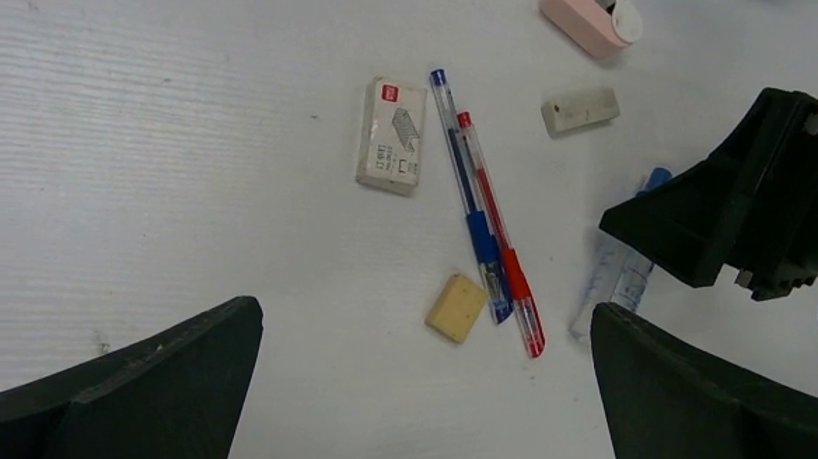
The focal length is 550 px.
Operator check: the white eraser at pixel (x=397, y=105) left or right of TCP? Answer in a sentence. The white eraser at pixel (x=397, y=105) is positioned to the gripper's left.
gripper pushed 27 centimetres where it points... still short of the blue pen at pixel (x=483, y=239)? no
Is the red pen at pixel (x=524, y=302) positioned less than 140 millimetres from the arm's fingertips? no
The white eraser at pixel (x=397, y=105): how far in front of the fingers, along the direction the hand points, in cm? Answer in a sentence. Moving straight along its axis, the tool tip reaches the level of the white eraser at pixel (x=397, y=105) after 15.9 centimetres.
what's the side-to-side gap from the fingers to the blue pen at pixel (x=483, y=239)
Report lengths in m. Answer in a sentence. The arm's lateral step to align the jaws with the blue pen at pixel (x=483, y=239) is 0.028 metres right.
